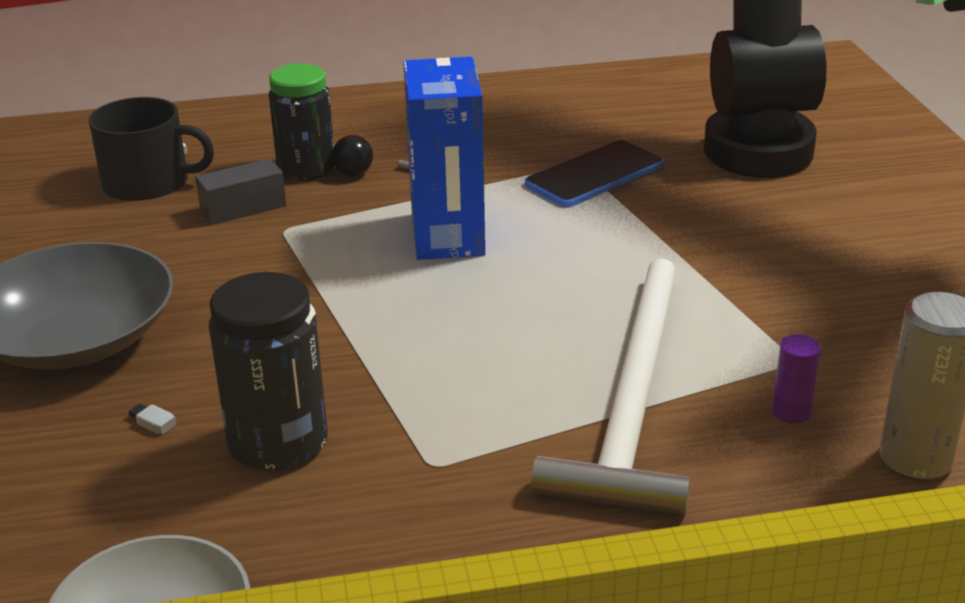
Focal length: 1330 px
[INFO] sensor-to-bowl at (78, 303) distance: 118cm.
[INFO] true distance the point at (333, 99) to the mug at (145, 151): 29cm.
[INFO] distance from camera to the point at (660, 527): 93cm.
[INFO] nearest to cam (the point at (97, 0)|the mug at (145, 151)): The mug at (145, 151).
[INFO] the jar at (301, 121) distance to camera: 134cm.
